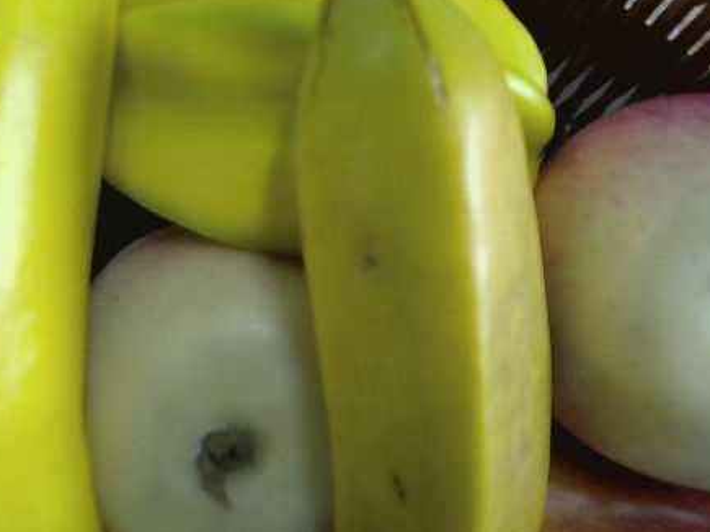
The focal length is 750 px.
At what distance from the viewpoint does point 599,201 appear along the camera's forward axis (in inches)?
5.66

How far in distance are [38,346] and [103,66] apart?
49mm

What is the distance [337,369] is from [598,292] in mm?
51

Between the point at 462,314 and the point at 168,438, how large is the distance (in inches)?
2.47

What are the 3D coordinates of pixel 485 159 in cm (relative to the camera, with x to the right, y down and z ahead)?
(1.8, -1.5, 10.4)

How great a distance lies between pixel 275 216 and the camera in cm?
14.1

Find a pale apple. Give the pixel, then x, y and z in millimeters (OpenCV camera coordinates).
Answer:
(209,407), at (-27, 26, 138)

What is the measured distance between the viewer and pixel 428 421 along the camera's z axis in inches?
4.48

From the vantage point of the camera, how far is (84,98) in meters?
0.121

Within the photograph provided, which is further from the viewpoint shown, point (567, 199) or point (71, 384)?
point (567, 199)

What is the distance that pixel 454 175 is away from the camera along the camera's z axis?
10.3cm

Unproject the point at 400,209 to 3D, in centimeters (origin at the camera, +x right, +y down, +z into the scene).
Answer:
(0.6, -0.8, 10.7)

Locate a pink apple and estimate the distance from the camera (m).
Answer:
[707,292], 0.137 m

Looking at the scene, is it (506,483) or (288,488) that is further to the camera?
(288,488)

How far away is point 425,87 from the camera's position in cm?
10.1

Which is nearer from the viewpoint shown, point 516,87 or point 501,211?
point 501,211

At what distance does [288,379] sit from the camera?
139 millimetres

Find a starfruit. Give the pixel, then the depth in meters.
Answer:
(217, 80), 0.137 meters

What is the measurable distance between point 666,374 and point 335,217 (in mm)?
69

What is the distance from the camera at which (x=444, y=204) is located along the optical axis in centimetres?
10.4
